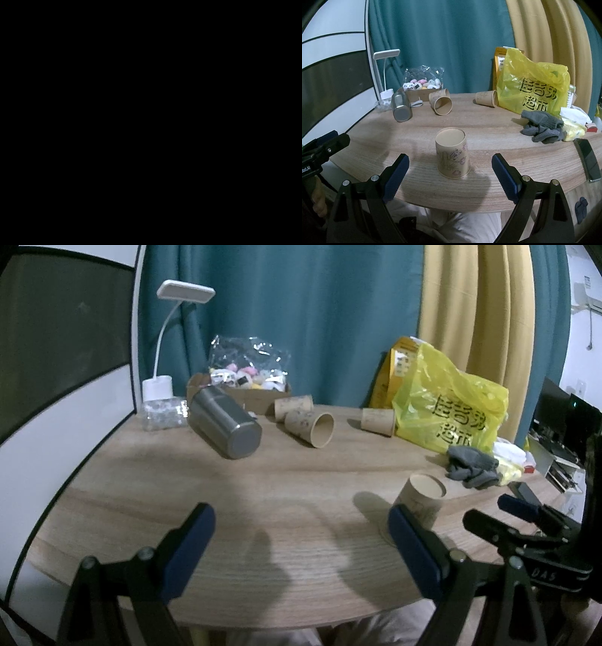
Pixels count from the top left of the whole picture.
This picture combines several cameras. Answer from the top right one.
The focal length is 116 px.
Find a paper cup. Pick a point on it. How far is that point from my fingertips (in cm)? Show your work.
Where the fingertips would meet: at (451, 155), depth ≈ 12.9 cm
Paper cup: at (452, 153), depth ≈ 18.1 cm
Ahead = object depth - fingertip depth = 18.1 - 12.9 = 5.2 cm
Right of the fingertips ≈ 0.1 cm
Down from the fingertips ≈ 1.0 cm
Total distance = √(ahead² + right² + down²) = √(5.2² + 0.1² + 1.0²) = 5.3 cm
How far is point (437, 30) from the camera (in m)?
0.464
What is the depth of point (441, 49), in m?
0.534
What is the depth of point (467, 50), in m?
0.505
